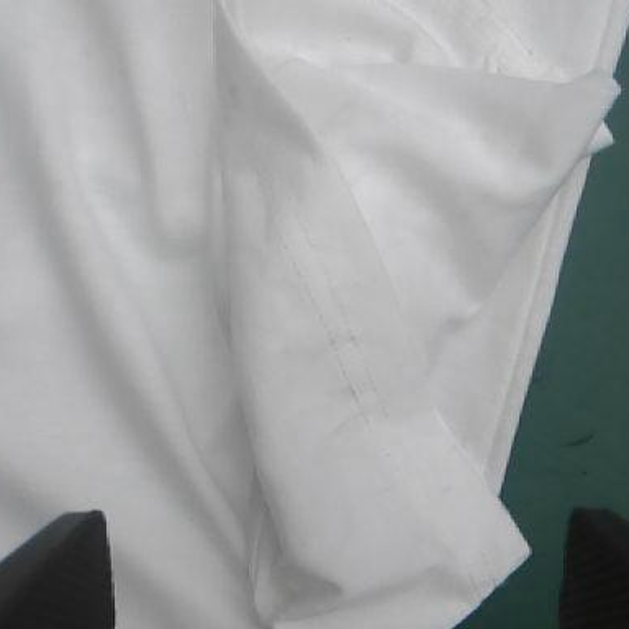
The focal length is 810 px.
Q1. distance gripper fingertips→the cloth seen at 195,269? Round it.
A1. 14 cm.

